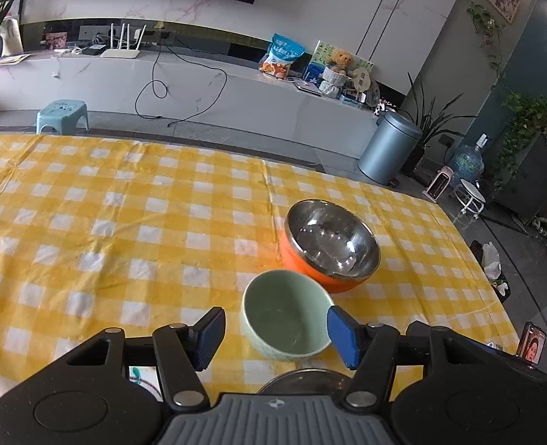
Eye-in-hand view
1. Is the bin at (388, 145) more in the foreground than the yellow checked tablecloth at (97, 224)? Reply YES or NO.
NO.
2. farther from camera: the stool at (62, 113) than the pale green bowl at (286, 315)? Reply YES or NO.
YES.
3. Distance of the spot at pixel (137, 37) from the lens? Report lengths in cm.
123.5 centimetres.
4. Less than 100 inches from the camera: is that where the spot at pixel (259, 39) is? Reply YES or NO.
YES.
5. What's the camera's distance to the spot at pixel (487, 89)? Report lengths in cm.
176.1 centimetres.
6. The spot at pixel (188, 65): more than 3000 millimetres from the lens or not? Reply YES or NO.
NO.
